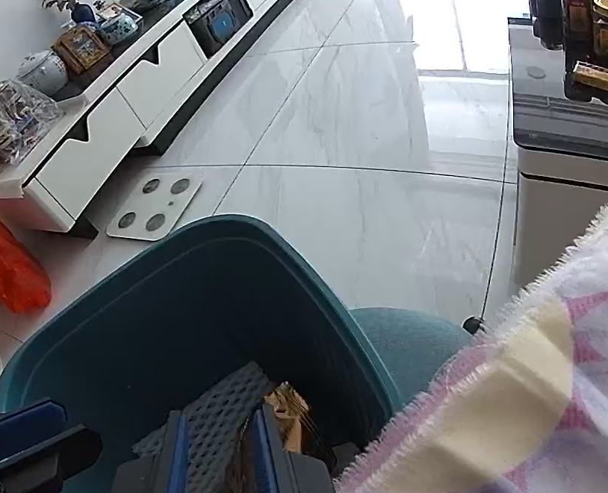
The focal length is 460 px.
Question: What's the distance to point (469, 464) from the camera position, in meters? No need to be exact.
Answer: Roughly 0.09m from the viewpoint.

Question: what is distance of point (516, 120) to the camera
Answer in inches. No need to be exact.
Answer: Roughly 25in from the viewpoint.

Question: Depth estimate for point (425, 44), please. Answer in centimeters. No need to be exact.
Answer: About 170cm.

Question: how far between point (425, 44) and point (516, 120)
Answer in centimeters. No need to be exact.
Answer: About 124cm, straight-line.

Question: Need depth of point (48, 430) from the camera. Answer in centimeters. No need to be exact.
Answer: Around 15cm.

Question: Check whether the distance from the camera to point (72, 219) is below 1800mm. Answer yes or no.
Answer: yes

